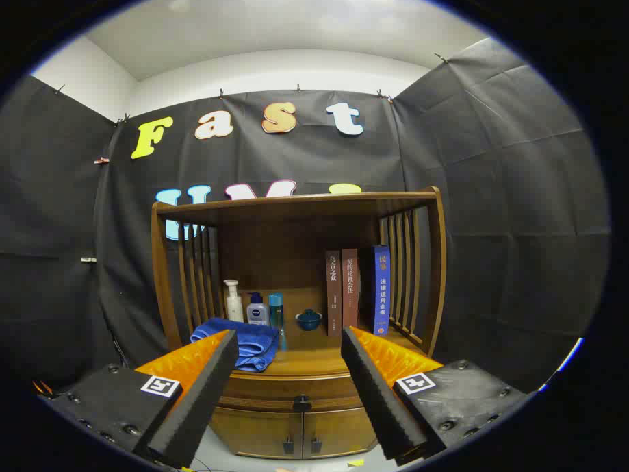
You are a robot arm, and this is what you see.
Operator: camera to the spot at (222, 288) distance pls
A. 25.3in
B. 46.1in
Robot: A.
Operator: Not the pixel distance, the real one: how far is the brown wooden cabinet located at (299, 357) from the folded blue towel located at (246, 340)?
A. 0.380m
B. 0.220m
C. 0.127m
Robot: C.
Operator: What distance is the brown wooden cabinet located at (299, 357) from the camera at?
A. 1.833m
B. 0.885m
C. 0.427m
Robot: C.
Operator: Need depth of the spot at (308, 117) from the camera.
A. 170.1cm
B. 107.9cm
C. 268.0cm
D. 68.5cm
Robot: B.
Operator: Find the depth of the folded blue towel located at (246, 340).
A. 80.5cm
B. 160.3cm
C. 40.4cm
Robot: C.
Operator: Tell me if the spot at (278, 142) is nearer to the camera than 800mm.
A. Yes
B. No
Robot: B.
